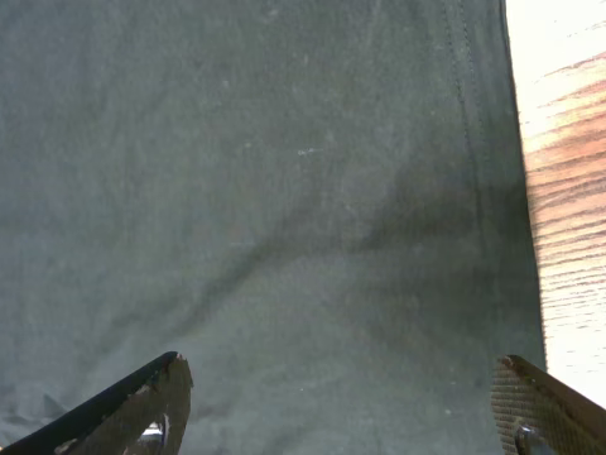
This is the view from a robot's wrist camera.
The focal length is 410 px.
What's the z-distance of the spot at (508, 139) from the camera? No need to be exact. Looks like 6 inches.
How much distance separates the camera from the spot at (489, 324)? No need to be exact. Looks like 7 inches.
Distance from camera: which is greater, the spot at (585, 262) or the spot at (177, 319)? It's the spot at (177, 319).
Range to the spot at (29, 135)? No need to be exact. The spot at (29, 135) sits about 11 inches away.
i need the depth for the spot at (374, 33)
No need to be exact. Approximately 6 inches.
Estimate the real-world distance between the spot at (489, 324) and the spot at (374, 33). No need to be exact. 5 inches or so.
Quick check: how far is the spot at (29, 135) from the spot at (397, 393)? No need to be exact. Best guess: 11 inches.
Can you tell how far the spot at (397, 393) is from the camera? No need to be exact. Around 8 inches.
